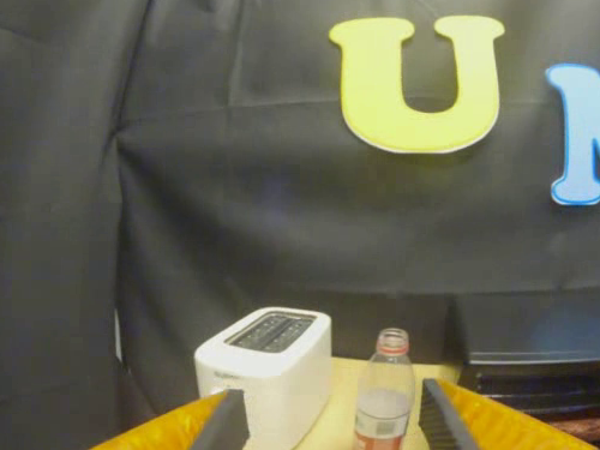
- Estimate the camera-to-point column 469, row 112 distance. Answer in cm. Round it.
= 62
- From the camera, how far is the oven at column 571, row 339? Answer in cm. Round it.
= 33
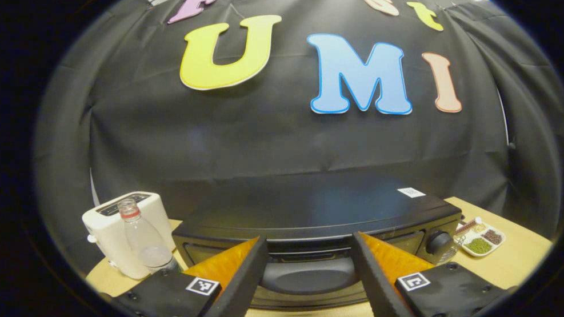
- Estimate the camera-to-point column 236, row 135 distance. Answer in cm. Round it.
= 48
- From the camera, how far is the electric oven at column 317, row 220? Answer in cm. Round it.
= 17
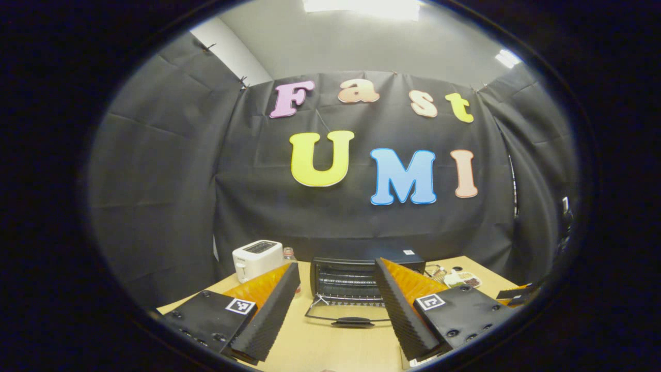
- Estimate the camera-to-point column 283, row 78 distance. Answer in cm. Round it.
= 105
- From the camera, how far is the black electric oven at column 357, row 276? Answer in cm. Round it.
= 54
